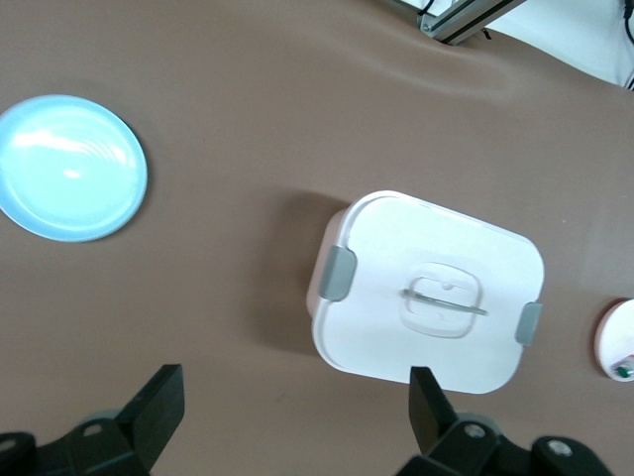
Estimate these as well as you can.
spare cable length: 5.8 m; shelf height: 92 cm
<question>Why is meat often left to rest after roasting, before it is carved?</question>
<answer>Resting helps the meat keep its juices when it is cut.</answer>
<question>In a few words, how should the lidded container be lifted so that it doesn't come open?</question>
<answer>By its base, keeping it level</answer>
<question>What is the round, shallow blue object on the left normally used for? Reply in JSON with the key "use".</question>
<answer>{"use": "serving or holding food"}</answer>
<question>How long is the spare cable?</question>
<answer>The spare cable is 5.8 m long.</answer>
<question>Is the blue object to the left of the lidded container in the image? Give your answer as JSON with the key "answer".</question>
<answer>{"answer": "yes"}</answer>
<question>Based on this photo, what's the distance between the box located at column 426, row 288 and pixel column 368, row 296 in mm?</question>
<answer>84 mm</answer>
